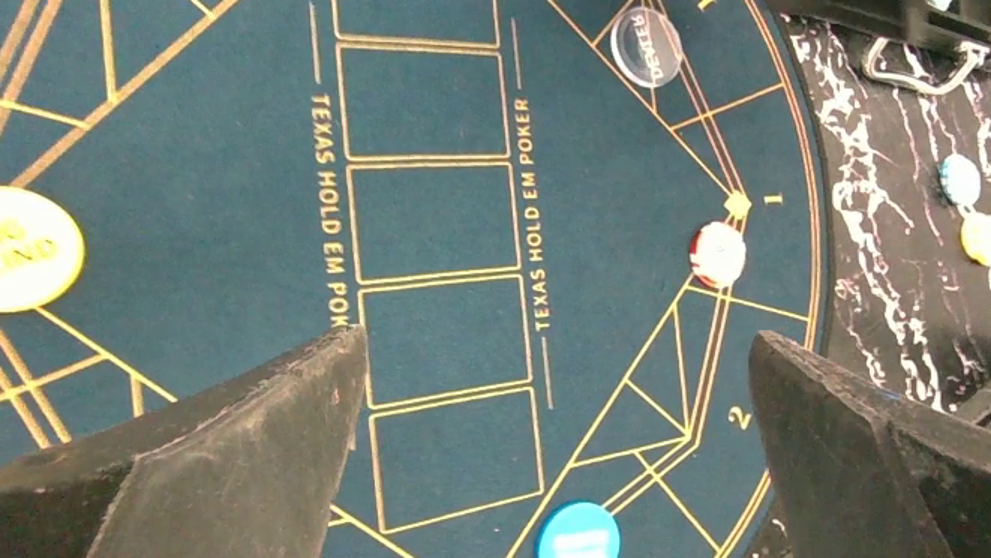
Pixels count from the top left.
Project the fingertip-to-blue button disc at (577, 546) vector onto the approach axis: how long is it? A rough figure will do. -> 3 cm
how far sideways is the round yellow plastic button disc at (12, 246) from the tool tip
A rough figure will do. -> Left by 22 cm
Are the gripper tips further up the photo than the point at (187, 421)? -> Yes
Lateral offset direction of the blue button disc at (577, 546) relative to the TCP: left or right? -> Right
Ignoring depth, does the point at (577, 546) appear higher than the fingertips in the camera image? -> No
